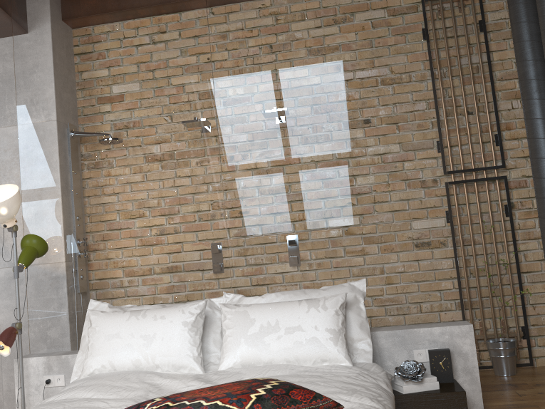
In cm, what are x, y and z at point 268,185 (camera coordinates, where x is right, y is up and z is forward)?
(-3, 12, 408)

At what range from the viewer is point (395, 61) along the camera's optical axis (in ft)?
13.3

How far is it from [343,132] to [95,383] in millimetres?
2110

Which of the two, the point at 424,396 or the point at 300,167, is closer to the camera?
the point at 424,396

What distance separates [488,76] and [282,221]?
212 cm

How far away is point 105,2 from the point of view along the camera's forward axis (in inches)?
170

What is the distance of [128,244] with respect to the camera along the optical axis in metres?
4.16

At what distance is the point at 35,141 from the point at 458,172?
3116 millimetres

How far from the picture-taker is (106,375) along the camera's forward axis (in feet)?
10.9

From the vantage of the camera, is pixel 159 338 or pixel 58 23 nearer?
pixel 159 338

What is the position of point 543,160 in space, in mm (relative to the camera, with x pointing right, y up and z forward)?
(1789, 290, 4251)

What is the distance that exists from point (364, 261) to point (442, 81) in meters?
1.81

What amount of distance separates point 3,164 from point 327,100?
269cm

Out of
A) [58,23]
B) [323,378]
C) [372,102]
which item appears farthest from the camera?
[58,23]

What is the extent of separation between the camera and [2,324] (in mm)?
4877

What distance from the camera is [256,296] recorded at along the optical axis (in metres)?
3.73

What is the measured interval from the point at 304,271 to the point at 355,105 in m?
1.11

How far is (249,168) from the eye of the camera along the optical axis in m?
4.10

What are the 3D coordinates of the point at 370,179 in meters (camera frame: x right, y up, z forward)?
(0.61, 0.16, 4.00)

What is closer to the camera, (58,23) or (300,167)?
(300,167)

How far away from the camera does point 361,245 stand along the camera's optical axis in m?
3.98

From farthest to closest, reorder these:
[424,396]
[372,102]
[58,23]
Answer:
1. [58,23]
2. [372,102]
3. [424,396]

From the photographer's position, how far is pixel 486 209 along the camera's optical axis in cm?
485
